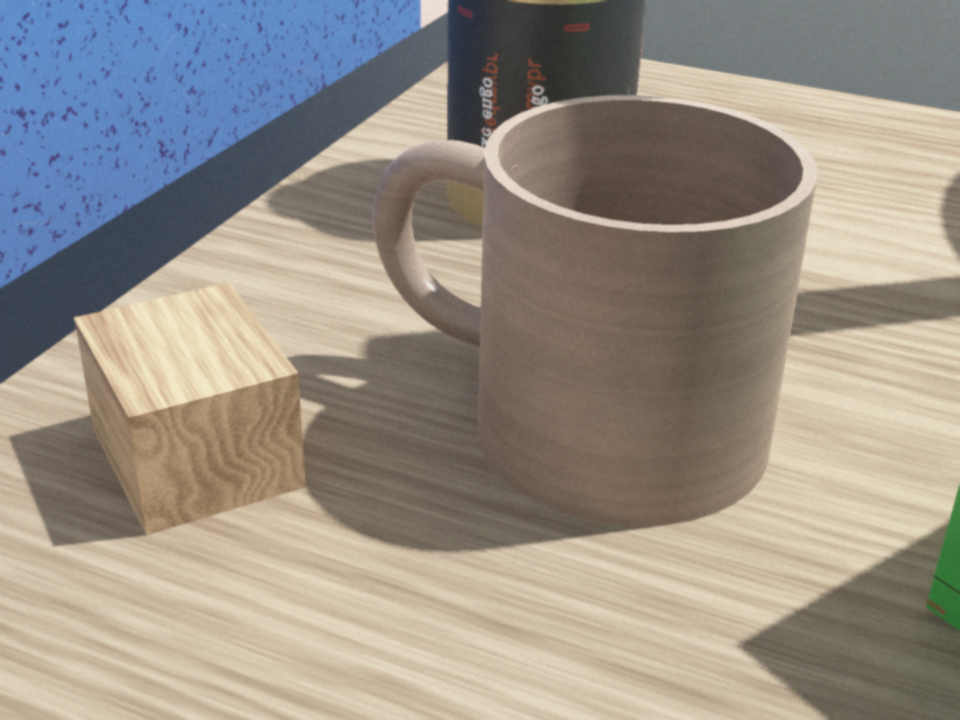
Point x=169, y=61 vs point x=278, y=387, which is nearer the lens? Point x=278, y=387
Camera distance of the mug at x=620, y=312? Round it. Around 27 cm
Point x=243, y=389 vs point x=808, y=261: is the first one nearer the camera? Yes
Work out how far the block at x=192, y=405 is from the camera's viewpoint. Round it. Around 29 cm
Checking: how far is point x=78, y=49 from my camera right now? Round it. Around 70 cm
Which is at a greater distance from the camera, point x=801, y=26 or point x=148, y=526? Point x=801, y=26
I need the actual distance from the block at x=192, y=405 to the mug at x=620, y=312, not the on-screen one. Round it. Around 9 cm
